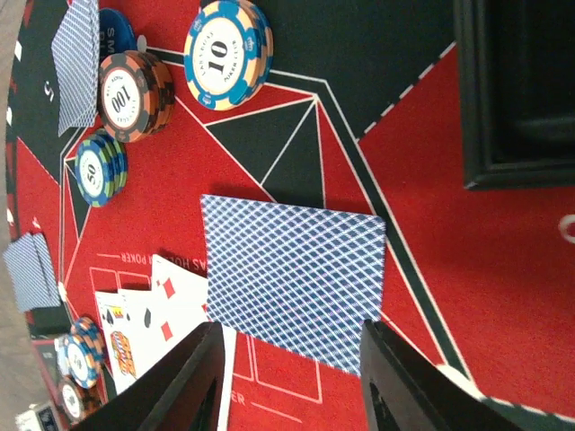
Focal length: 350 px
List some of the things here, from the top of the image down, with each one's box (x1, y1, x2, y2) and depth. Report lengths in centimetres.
1. blue checkered playing card: [51, 0, 100, 136]; 19.2 cm
2. black plastic tray: [455, 0, 575, 189]; 7.0 cm
3. blue poker chip: [184, 1, 262, 110]; 13.4 cm
4. blue poker chip: [100, 8, 137, 63]; 18.1 cm
5. orange poker chip: [99, 53, 159, 142]; 16.1 cm
6. blue poker chip: [75, 138, 115, 207]; 20.3 cm
7. blue checkered playing card: [201, 195, 385, 375]; 13.6 cm
8. blue checkered playing card: [4, 233, 60, 312]; 31.9 cm
9. blue checkered playing card: [32, 233, 59, 298]; 29.2 cm
10. white playing card: [152, 255, 236, 431]; 18.3 cm
11. white playing card: [119, 289, 167, 378]; 21.0 cm
12. white playing card: [95, 292, 137, 394]; 23.5 cm
13. blue poker chip: [70, 317, 105, 362]; 25.4 cm
14. blue poker chip: [65, 334, 102, 389]; 24.7 cm
15. orange poker chip: [58, 377, 102, 425]; 26.4 cm

